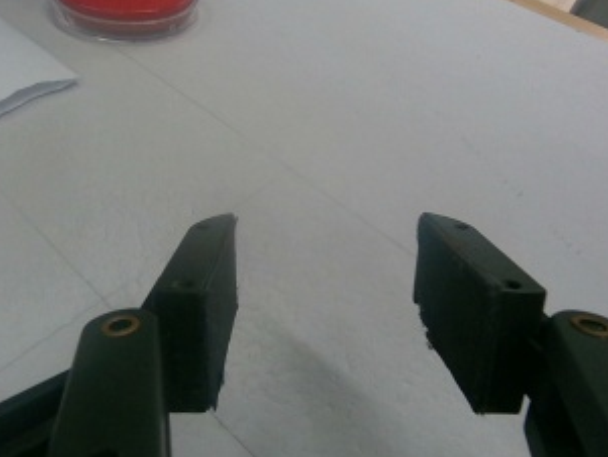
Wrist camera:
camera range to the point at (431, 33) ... 29.7 cm
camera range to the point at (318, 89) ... 23.1 cm
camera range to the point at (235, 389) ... 12.6 cm
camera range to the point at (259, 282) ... 15.1 cm
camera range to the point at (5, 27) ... 21.5 cm
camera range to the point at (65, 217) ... 15.3 cm
